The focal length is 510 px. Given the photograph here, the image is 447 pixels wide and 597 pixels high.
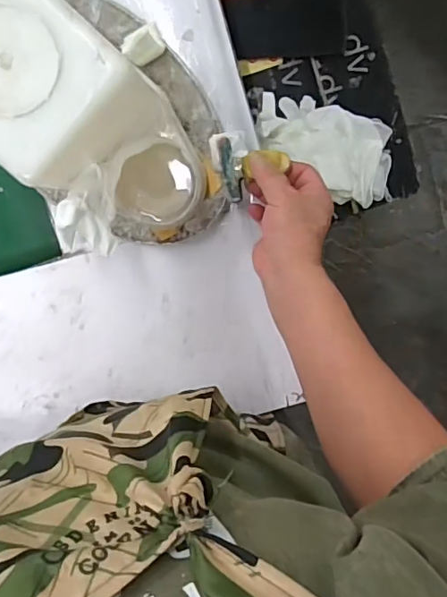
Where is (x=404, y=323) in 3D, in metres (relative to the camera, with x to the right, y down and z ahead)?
(0.499, 0.068, 1.405)

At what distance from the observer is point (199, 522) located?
0.790 ft

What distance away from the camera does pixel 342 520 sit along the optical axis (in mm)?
278

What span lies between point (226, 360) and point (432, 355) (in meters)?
0.949

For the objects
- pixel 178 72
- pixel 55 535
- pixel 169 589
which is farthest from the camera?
pixel 178 72

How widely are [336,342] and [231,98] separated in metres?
0.304

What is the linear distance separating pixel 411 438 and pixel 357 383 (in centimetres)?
5.8

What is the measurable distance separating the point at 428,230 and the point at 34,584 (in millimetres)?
1301

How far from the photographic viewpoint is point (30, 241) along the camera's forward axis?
660mm

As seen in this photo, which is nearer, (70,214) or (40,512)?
(40,512)

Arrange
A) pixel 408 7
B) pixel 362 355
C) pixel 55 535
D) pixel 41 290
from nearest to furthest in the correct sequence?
1. pixel 55 535
2. pixel 362 355
3. pixel 41 290
4. pixel 408 7

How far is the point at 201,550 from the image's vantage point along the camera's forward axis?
232mm

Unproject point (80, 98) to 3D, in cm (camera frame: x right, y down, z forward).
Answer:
(-11.3, -15.8, 40.1)

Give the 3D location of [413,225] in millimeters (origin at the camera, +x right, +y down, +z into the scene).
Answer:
(502, -194, 1334)

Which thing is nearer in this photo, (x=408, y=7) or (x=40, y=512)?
(x=40, y=512)

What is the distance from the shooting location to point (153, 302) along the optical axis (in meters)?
0.606

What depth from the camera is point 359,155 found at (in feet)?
2.109

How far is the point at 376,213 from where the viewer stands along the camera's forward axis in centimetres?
134.2

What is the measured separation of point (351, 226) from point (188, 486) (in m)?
1.228

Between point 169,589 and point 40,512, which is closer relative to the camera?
point 169,589

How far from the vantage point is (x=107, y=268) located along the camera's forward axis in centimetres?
60.3

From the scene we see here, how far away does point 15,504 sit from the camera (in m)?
0.293

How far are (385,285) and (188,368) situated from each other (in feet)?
3.113
